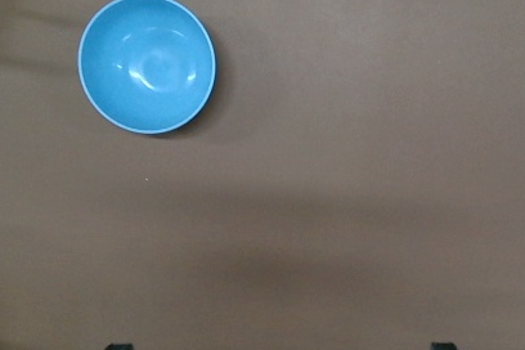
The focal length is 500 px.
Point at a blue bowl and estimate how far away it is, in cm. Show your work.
Position in the image: (147, 50)
Opposite edges: (79, 63), (215, 63)
Apparent size = 215 − 79 = 136 px
True size ≈ 13.2 cm
Depth = focal length × true size / apparent size = 500 × 13.2 / 136 = 48.5 cm
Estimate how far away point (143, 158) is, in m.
0.549
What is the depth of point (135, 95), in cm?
52.0
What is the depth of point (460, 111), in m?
0.544
